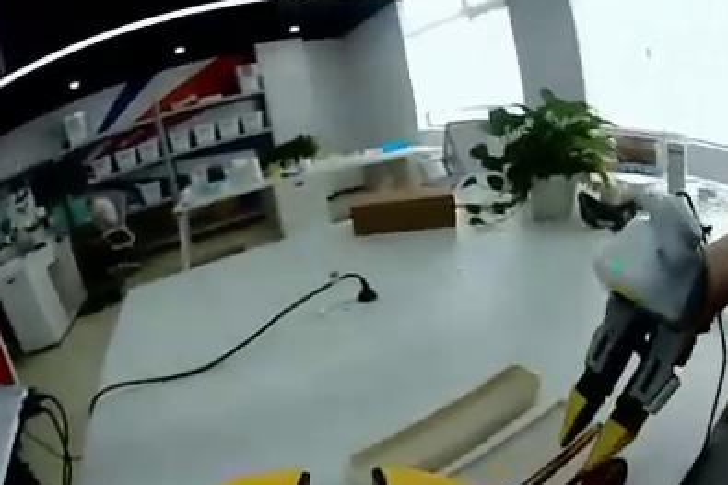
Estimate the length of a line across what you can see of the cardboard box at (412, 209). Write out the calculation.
Actual span ≈ 29.7 cm
Endpoints: (350, 215), (453, 206)
Apparent span = √((453 − 350)² + (215 − 206)²) = 103 px
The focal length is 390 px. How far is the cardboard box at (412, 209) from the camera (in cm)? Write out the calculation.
Distance = focal length × actual span / apparent span = 390 × 29.7 / 103 = 112.5 cm
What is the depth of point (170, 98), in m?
5.022
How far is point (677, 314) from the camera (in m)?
0.187
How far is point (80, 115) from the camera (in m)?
4.561
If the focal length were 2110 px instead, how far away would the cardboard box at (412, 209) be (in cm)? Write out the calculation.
Distance = focal length × actual span / apparent span = 2110 × 29.7 / 103 = 608.4 cm
